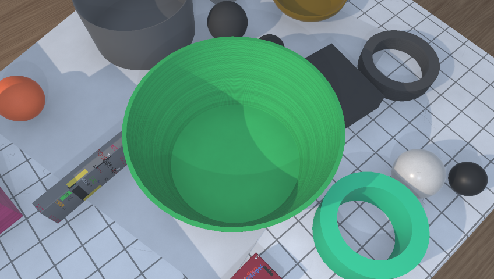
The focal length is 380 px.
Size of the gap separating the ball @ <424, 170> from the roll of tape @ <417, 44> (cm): 9
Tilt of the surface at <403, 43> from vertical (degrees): 0
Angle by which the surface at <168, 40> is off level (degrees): 88
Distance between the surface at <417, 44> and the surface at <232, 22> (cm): 26
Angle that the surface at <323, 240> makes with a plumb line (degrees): 1
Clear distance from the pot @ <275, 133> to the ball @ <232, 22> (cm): 8
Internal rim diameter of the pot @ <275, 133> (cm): 21
